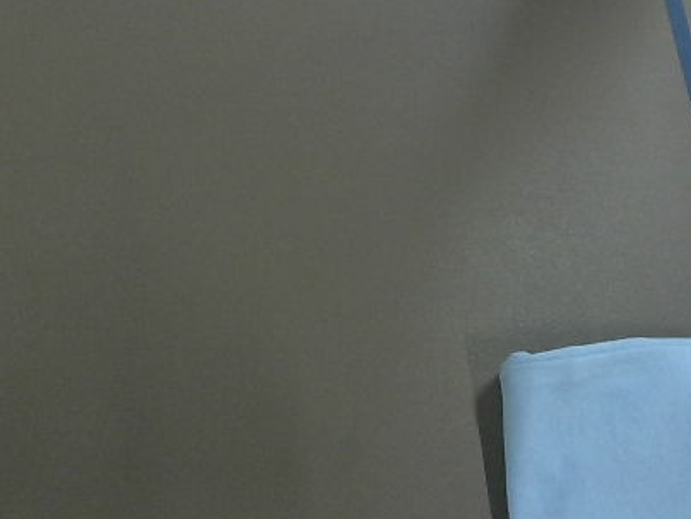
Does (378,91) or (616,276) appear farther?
(378,91)

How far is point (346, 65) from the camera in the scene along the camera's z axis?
0.344 m

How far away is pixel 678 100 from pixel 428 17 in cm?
12.3

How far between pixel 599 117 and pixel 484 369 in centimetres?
13.5

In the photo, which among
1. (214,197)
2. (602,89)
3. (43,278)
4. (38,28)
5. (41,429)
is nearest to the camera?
(41,429)

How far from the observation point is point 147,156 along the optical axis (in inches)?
12.33

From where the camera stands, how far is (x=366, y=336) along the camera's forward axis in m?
0.294

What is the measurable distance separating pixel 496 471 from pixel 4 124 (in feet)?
0.733

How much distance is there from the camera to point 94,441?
267mm

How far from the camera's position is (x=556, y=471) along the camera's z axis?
27.8 cm

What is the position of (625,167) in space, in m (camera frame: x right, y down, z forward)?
(0.123, -0.041, 0.343)

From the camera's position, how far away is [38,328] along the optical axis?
28.0 centimetres

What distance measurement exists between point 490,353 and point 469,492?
0.171ft

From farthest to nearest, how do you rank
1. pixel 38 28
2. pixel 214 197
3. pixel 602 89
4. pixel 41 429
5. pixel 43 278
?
pixel 602 89, pixel 38 28, pixel 214 197, pixel 43 278, pixel 41 429

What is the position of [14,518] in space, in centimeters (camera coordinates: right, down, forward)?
(-10.1, 8.0, 25.4)

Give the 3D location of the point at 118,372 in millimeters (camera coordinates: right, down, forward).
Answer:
(-76, 38, 277)

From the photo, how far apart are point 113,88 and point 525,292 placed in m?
0.182

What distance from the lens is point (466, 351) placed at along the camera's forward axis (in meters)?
0.297

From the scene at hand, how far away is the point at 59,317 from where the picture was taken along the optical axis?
282 millimetres

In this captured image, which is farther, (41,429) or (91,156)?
(91,156)

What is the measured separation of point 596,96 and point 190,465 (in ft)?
0.774

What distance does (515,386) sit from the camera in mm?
289

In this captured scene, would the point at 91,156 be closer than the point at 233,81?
Yes
